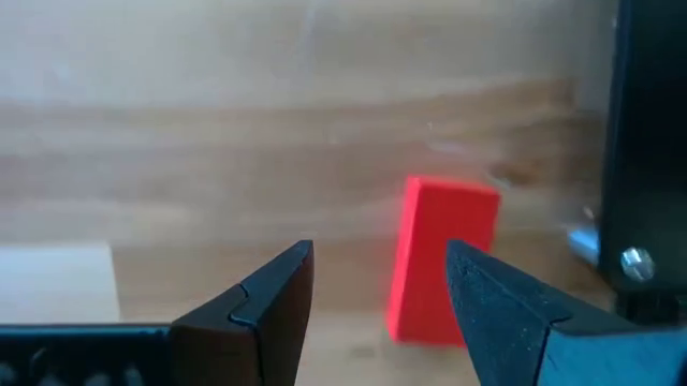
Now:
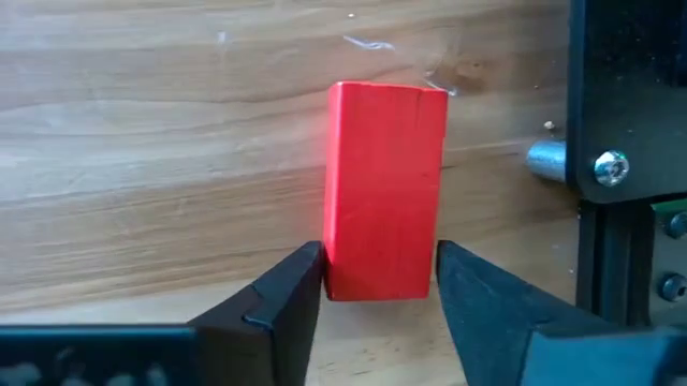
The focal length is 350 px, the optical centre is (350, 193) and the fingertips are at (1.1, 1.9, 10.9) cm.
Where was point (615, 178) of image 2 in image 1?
[639, 272]
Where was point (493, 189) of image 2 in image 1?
[537, 260]
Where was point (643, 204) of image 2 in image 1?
[670, 294]
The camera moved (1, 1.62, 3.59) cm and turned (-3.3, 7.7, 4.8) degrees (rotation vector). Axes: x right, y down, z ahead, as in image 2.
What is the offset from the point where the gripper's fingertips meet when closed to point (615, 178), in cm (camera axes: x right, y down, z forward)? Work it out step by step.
Match in image 1: (639, 272)
Lens distortion: small
Corrected for the turn = (639, 272) rotated by (3.3, -7.7, -4.8) degrees = (569, 225)
Parallax in y = 225 - 178 = 47 px
Pixels from centre = 225 - 193 = 32 px
Depth = (focal length * move down - pixels from centre * move ahead) / parallax = (350 * 1.62 - 32 * 3.59) / 47 = (567 - 114.88) / 47 = 452.12 / 47 = 9.6 cm
Right of the camera = (x - centre x) * depth / focal length = (615 - 350) * 9.6 / 350 = 7.3 cm
Down from the camera = (y - centre y) * depth / focal length = (178 - 193) * 9.6 / 350 = -0.4 cm
Offset = (right, down, depth) - fingertips = (7.3, -0.4, 9.6) - (1.1, 1.9, 10.9) = (6.2, -2.3, -1.3) cm
Between the fingers? no
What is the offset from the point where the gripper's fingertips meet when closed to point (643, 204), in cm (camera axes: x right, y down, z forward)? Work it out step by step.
Match in image 1: (670, 294)
Lens distortion: small
Corrected for the turn = (670, 294) rotated by (3.3, -7.7, -4.8) degrees = (595, 241)
Parallax in x = 595 - 643 = -48 px
Pixels from centre = 595 - 350 = 245 px
Depth = (focal length * move right - pixels from centre * move ahead) / parallax = (350 * 1 - 245 * 3.59) / (-48) = (350 - 879.55) / (-48) = -529.55 / (-48) = 11.0 cm
Right of the camera = (x - centre x) * depth / focal length = (643 - 350) * 11.0 / 350 = 9.2 cm
Down from the camera = (y - centre y) * depth / focal length = (204 - 193) * 11.0 / 350 = 0.3 cm
Offset = (right, down, depth) - fingertips = (9.2, 0.3, 11.0) - (1.1, 1.9, 10.9) = (8.1, -1.6, 0.1) cm
Between the fingers? no
